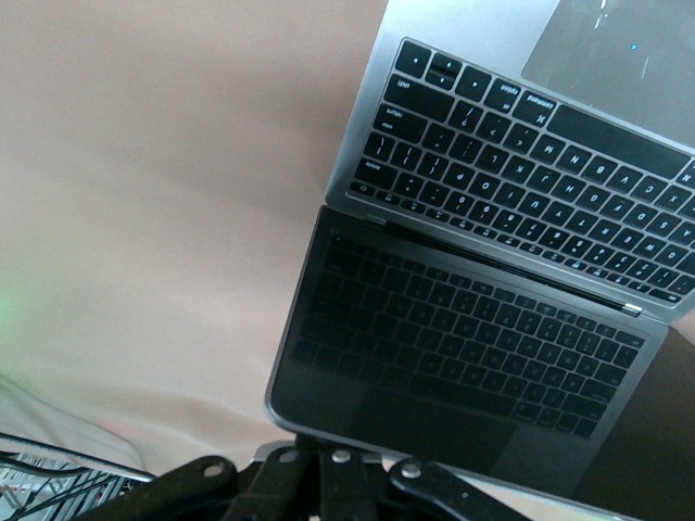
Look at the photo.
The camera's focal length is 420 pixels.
- So how far away from us is the spot at pixel <335, 39> in this picture?
- Estimated at 24.0 cm.
- Tell me how far it is between the spot at pixel <335, 39> and the spot at pixel <502, 193>.
- About 14.4 cm, straight-line.
- 15 cm — is the spot at pixel <502, 193> closer than that to the camera? True or false?
- false
- What is the distance between the camera and the spot at pixel <70, 109>?
- Around 27.8 cm.
- Is the spot at pixel <639, 468> nearer the camera than the spot at pixel <362, 131>, or is it the reverse?
- Closer: the spot at pixel <639, 468>
- Please tell me the depth of the spot at pixel <29, 92> as seen from the camera.
- Roughly 27.4 cm from the viewpoint.
- What depth does the camera see the spot at pixel <419, 99> at?
- That's 25.0 cm.
